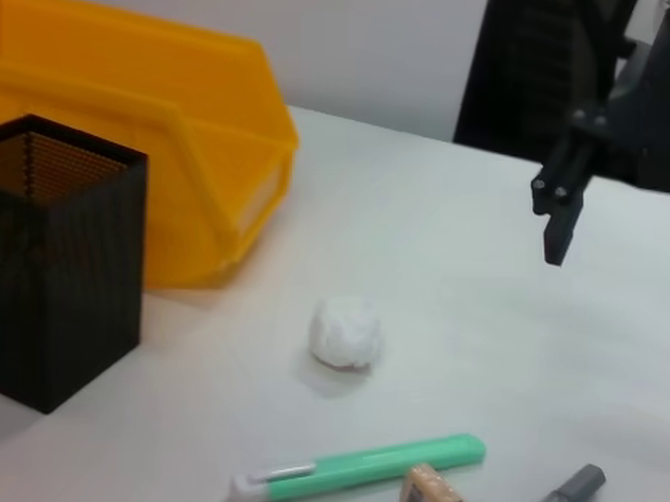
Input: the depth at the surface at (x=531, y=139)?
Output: About 164.7 cm.
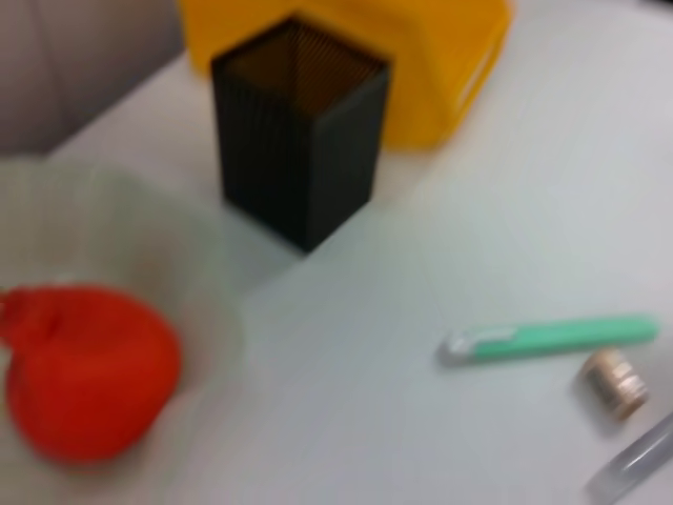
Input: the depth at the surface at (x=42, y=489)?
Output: About 29.0 cm.
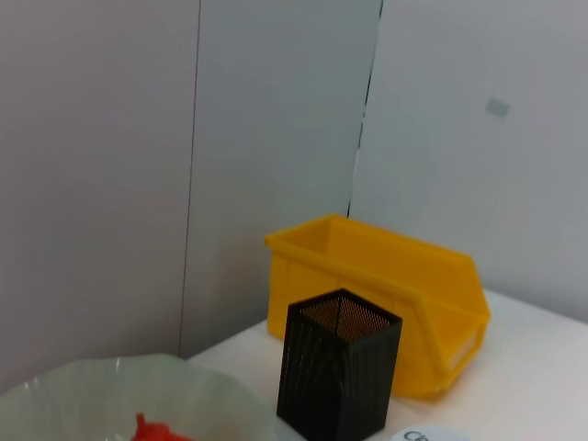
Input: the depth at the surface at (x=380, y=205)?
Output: About 93.3 cm.
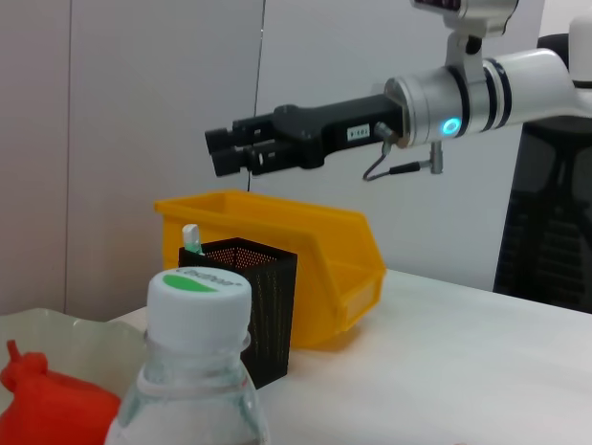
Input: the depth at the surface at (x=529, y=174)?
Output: About 167.9 cm.
